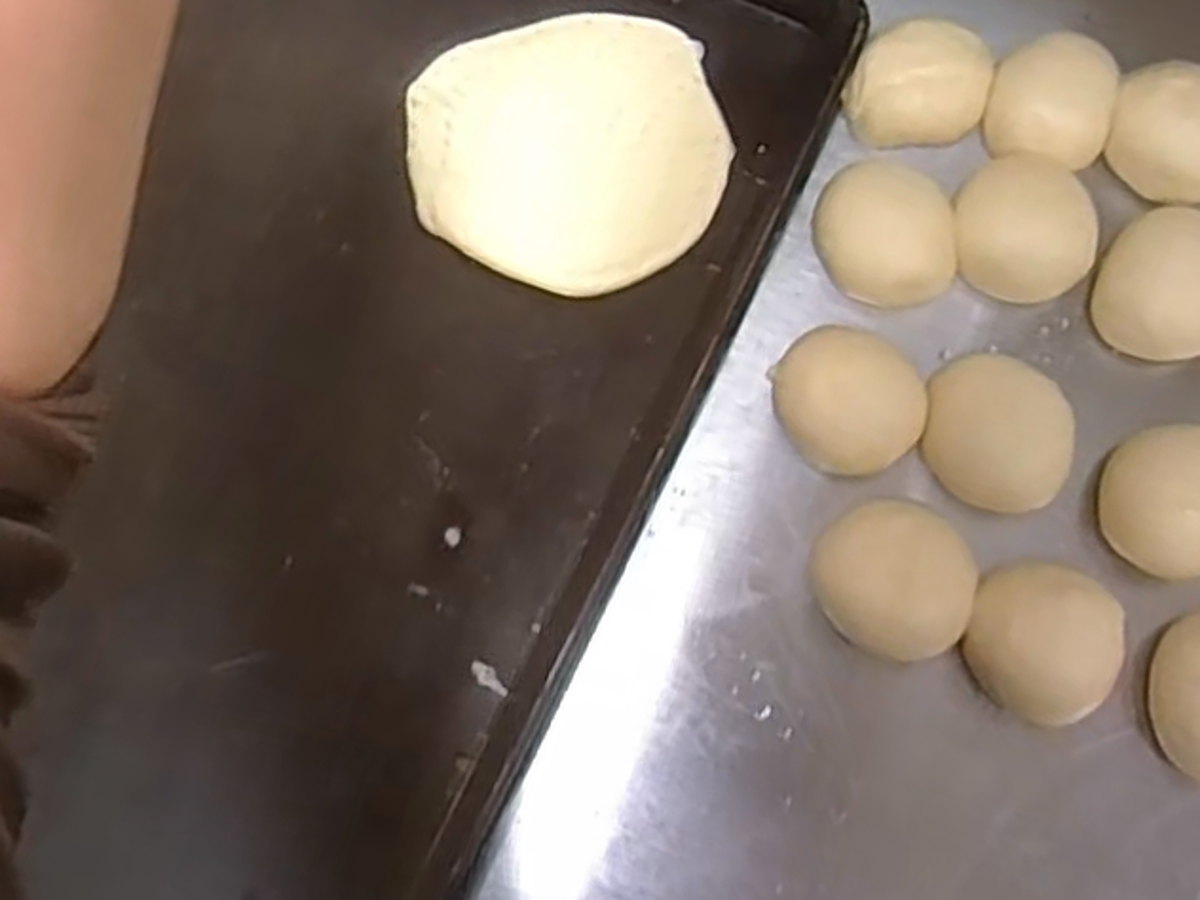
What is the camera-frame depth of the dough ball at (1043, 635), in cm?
44.4
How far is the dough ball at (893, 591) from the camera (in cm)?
45.4
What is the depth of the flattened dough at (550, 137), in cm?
51.8
